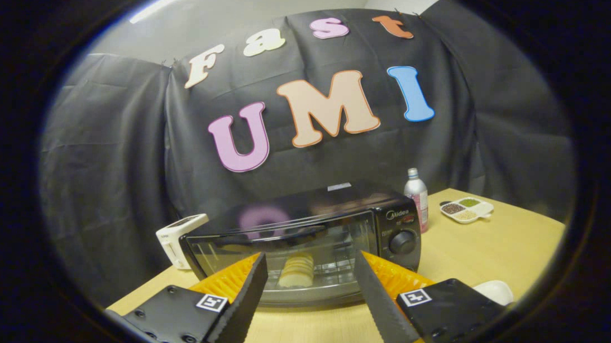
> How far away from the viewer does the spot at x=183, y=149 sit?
Approximately 30.1 inches.
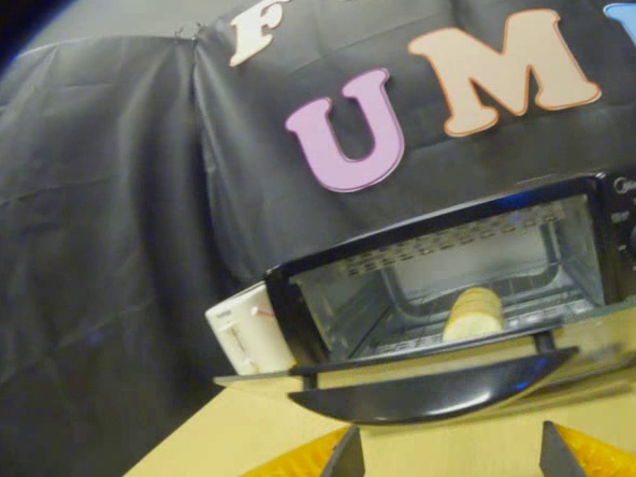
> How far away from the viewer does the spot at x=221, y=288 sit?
Approximately 38.3 inches.
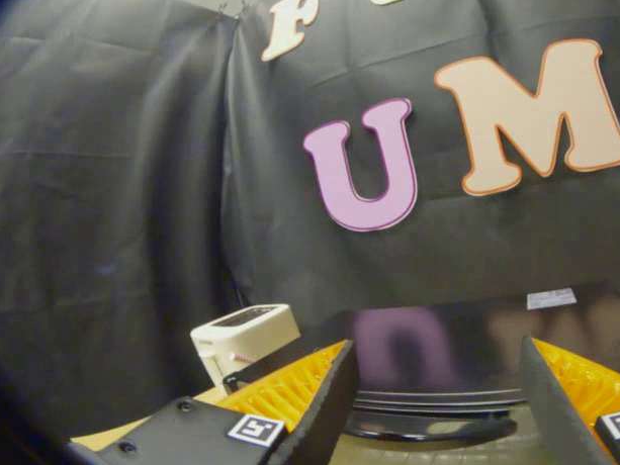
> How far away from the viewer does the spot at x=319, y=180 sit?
Approximately 30.9 inches.
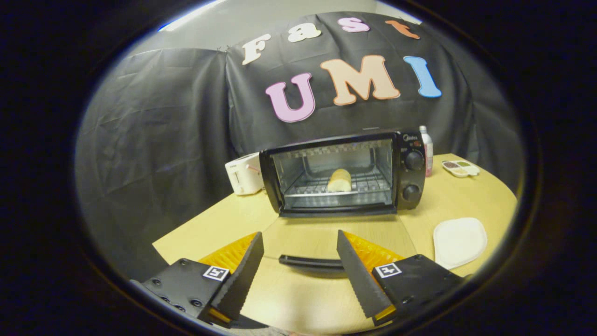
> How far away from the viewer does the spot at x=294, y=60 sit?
Approximately 24.8 inches.
